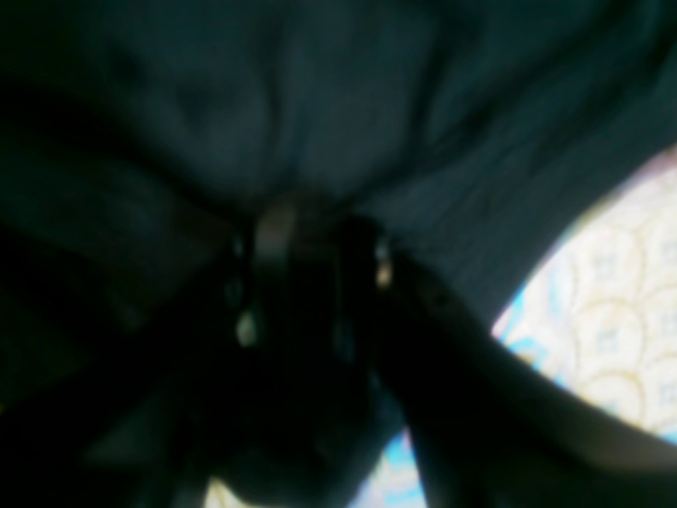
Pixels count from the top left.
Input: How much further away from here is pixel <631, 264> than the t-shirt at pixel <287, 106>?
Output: Around 42 millimetres, I think.
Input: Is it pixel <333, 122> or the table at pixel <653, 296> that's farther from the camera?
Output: Probably the table at pixel <653, 296>.
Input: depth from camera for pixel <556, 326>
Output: Approximately 141 millimetres.
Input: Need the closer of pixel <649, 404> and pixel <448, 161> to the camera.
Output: Pixel <448, 161> is closer.
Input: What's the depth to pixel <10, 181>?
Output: Pixel <10, 181> sits about 94 millimetres away.
